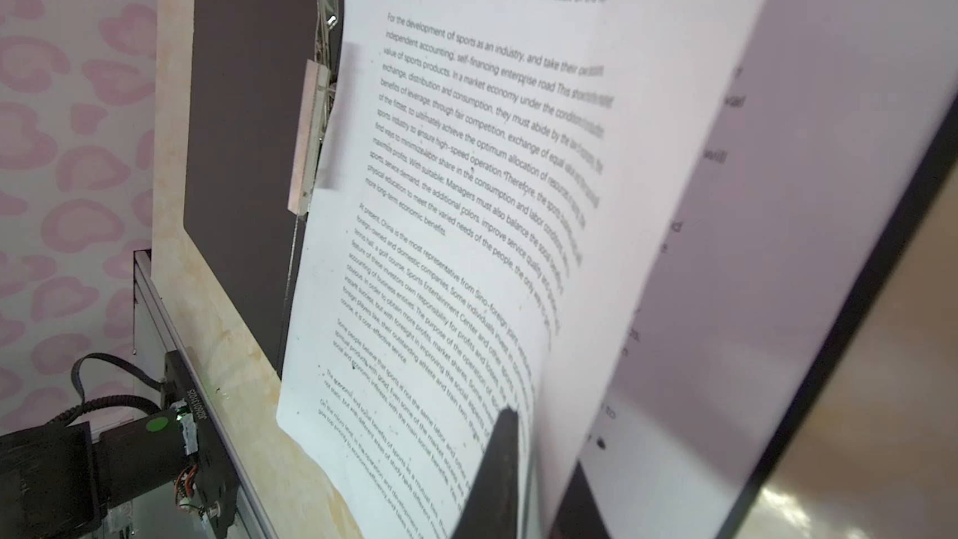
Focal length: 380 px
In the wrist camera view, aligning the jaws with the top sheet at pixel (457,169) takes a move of 2.5 cm to the left and 3.7 cm up.
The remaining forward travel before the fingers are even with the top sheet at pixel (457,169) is 7.6 cm.
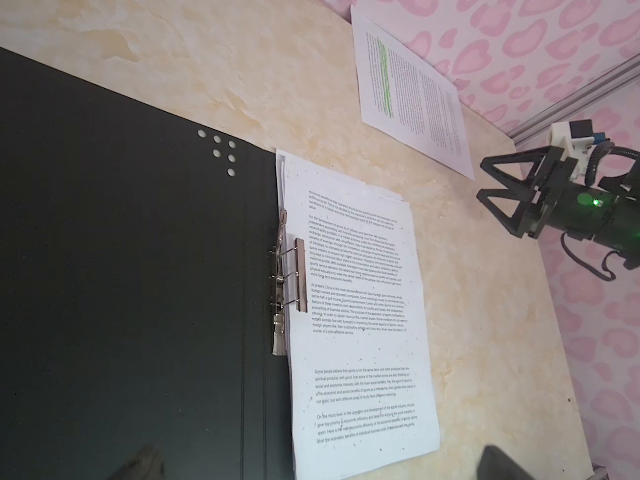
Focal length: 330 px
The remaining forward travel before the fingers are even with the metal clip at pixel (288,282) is 21.7 cm.
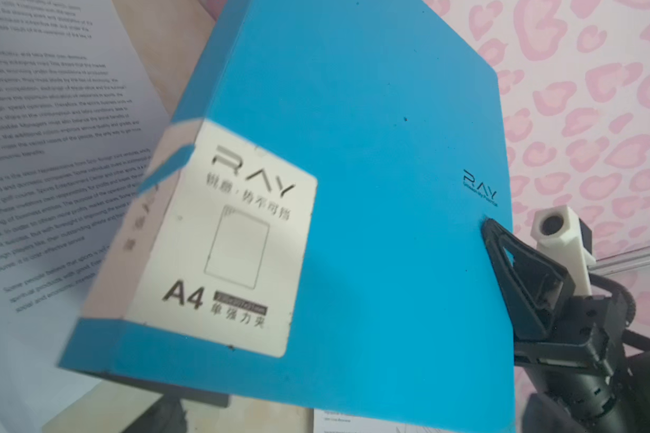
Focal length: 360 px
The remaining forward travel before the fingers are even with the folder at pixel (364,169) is 12.7 cm.
